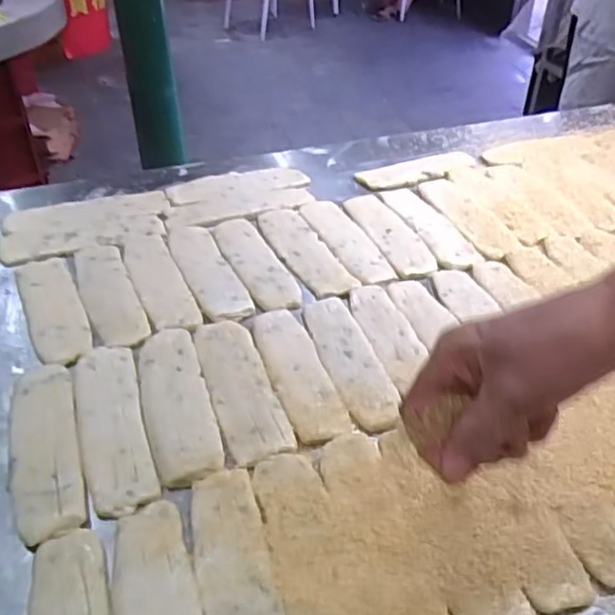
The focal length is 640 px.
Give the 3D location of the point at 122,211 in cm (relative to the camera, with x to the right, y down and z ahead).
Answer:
(-24.0, -12.5, 83.6)

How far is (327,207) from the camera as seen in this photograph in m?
0.868

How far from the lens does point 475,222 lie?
2.752 feet

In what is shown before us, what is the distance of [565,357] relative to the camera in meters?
0.322

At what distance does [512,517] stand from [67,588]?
0.323 metres

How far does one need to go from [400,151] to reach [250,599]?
76.6 centimetres

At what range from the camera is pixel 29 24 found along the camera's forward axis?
5.351ft

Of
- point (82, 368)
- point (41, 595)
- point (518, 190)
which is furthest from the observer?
point (518, 190)

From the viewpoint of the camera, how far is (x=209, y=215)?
2.741ft

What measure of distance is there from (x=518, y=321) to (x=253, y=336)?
1.161 ft

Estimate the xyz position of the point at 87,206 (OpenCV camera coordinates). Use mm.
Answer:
(-288, -132, 843)

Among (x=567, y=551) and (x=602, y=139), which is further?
(x=602, y=139)

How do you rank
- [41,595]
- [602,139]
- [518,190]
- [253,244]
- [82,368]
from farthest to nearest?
1. [602,139]
2. [518,190]
3. [253,244]
4. [82,368]
5. [41,595]

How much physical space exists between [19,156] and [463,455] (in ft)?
5.494

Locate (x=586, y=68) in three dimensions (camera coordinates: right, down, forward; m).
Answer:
(0.646, -0.553, 1.487)

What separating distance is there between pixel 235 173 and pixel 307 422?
1.617 feet

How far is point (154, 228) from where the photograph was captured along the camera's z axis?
80.7cm

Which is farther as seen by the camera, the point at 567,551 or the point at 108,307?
the point at 108,307

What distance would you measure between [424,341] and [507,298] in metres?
0.126

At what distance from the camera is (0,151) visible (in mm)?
1653

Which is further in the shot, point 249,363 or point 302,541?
point 249,363

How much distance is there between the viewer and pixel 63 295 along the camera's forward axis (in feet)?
2.266

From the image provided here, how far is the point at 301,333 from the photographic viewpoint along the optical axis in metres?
0.653
